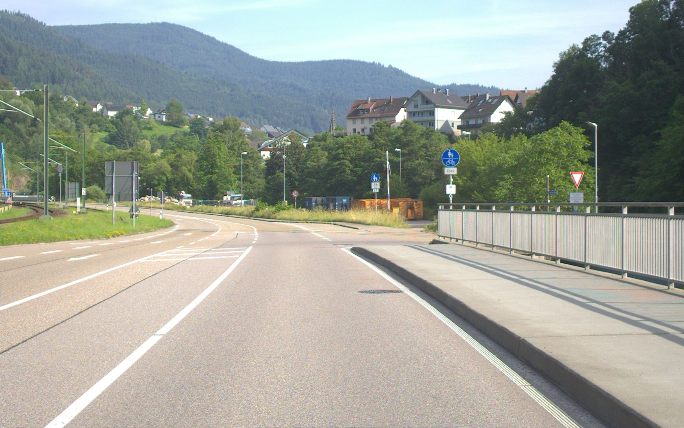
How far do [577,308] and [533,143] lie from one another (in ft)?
210

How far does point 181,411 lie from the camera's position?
8.70m

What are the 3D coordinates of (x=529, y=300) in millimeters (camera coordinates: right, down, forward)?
(2522, 1198, 16261)

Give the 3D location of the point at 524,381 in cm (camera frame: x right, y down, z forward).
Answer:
(154, 142, 1017)

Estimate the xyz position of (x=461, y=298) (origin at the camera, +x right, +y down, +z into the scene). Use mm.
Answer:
(1688, 1221, 16873)

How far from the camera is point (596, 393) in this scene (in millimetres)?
8803

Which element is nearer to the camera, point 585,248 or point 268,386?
point 268,386

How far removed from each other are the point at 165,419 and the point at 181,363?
113 inches

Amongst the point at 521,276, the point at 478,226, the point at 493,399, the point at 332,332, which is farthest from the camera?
the point at 478,226

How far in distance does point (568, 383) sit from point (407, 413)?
1.64 meters

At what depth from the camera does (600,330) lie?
12204mm

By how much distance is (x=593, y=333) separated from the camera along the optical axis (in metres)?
12.0

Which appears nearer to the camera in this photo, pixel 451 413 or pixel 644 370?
pixel 451 413

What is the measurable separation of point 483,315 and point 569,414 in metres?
5.97

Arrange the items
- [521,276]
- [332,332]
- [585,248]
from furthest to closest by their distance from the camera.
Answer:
1. [585,248]
2. [521,276]
3. [332,332]

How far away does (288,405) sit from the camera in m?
8.98

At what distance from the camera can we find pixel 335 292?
67.2ft

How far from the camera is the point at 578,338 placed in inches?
460

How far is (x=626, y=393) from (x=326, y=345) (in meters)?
4.86

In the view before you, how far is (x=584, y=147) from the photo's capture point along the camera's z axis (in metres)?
75.4

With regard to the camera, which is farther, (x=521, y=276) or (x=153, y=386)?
(x=521, y=276)

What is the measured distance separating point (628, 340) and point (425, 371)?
2029 millimetres

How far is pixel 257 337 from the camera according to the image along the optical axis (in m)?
13.5
